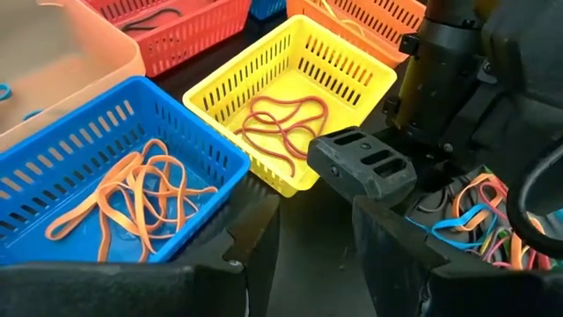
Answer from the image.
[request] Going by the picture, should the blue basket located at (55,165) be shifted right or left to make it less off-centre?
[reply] right
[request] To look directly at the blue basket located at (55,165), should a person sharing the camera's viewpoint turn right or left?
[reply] left
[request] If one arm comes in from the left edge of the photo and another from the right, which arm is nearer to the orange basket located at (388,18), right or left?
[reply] right
